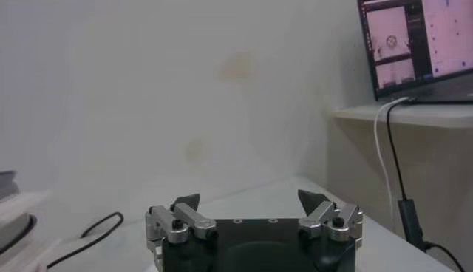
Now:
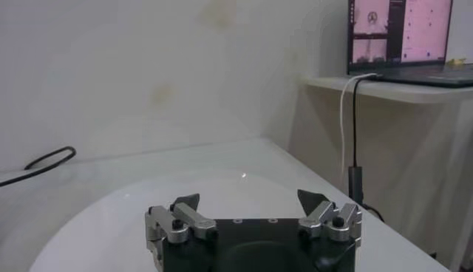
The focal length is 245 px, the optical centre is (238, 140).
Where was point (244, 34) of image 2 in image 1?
[264, 81]
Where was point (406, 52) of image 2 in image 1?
[436, 67]
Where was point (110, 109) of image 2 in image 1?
[150, 171]
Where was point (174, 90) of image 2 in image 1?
[206, 144]
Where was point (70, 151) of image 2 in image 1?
[119, 217]
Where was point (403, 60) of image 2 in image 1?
[435, 75]
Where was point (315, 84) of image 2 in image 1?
[345, 116]
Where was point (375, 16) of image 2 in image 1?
[394, 39]
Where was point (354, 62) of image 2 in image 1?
[381, 87]
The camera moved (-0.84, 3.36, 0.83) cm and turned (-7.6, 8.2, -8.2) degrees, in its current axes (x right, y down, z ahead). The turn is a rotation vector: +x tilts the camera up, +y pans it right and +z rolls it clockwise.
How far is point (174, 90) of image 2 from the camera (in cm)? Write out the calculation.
In image 1: (206, 144)
Lens distortion: small
With the camera's turn undone = (206, 144) rotated by (7.6, -8.2, 8.2) degrees = (171, 104)
Shift in y = 104 - 90 = 14 px
Pixels from centre = 104 - 140 = -36 px
Depth = (focal length * move down - pixels from centre * move ahead) / shift = (245 * 3.36 - (-36) * 0.83) / 14 = (823.2 - (-29.88)) / 14 = 853.08 / 14 = 60.9 cm
